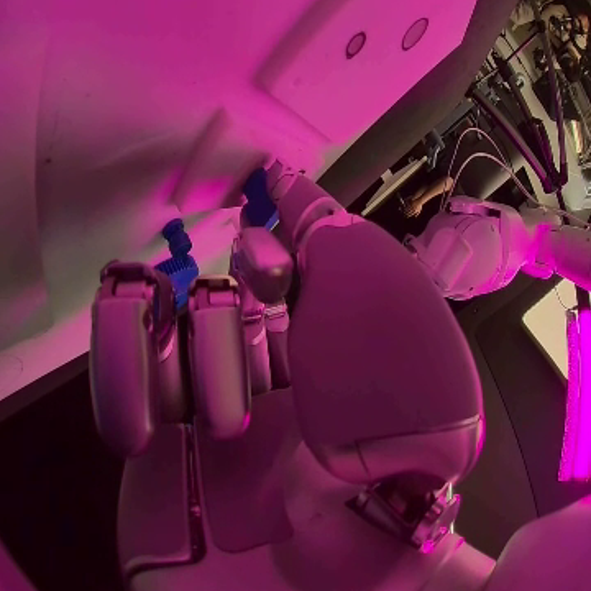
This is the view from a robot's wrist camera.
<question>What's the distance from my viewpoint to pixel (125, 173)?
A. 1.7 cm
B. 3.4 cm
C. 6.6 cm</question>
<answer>C. 6.6 cm</answer>
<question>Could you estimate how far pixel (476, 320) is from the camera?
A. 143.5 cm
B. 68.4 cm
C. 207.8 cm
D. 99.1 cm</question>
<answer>C. 207.8 cm</answer>
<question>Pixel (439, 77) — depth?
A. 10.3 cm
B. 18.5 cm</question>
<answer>B. 18.5 cm</answer>
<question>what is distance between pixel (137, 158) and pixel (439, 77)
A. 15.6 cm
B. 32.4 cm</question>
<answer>B. 32.4 cm</answer>
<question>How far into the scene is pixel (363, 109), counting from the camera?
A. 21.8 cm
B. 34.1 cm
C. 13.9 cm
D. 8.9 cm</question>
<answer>C. 13.9 cm</answer>
